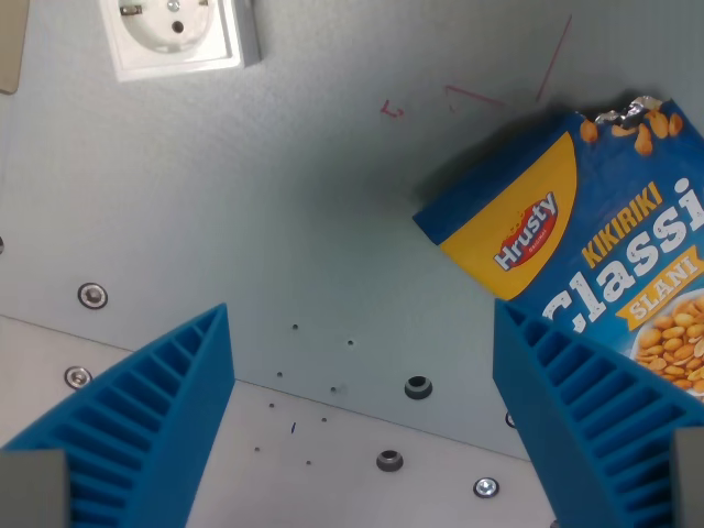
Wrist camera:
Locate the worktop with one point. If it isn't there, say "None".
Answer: x=275, y=198
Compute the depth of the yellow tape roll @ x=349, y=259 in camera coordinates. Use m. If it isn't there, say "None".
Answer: None
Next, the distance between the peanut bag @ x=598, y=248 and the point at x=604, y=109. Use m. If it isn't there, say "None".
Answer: 0.067 m or so.
